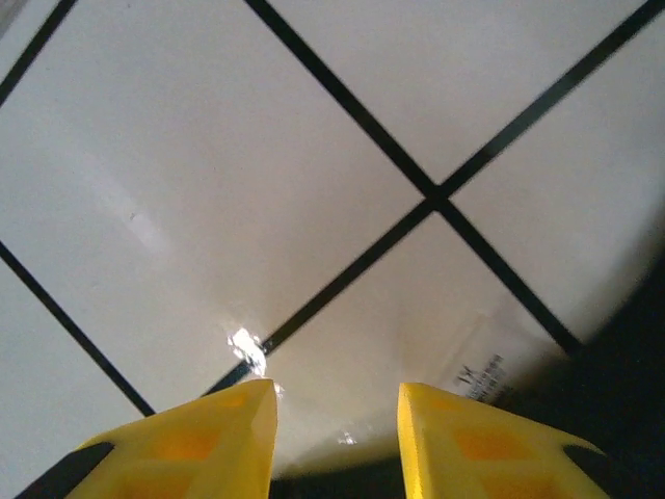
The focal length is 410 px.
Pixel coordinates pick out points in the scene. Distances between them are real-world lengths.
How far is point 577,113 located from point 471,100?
2.2 centimetres

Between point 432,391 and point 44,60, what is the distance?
0.128 metres

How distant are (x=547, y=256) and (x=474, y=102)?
39mm

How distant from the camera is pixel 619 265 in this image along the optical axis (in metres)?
0.091

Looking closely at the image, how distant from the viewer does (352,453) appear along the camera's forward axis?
4.32 inches

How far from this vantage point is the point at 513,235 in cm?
9.4

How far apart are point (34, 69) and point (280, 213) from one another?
0.255 ft

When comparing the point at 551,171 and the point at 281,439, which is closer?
the point at 551,171

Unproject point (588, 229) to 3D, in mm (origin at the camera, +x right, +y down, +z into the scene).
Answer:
(58, -5, 91)

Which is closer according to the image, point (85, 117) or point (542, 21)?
point (542, 21)

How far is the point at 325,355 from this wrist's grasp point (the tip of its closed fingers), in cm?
1.6

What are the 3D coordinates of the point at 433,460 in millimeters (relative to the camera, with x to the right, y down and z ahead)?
(17, 33, 65)

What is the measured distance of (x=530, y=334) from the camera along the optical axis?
97mm

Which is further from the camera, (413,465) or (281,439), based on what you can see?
(281,439)

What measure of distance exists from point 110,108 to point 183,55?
2.5 centimetres

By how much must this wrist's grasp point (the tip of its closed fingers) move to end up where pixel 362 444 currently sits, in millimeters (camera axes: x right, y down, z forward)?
(7, 17, 15)

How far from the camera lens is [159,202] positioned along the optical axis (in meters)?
0.109

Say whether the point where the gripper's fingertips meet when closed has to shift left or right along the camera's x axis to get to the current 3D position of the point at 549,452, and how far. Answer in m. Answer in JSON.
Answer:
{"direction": "right", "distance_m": 0.032}

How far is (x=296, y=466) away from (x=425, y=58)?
0.109 meters

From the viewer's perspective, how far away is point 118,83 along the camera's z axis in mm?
106

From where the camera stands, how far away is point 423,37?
9.1 cm

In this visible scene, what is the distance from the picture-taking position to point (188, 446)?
73 millimetres

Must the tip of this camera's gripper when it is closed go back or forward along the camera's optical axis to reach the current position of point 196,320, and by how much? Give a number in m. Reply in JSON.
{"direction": "forward", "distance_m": 0.019}

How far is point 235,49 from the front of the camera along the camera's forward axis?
9.9 cm

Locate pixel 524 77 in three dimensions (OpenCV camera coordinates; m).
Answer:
(0.042, -0.038, 0.089)
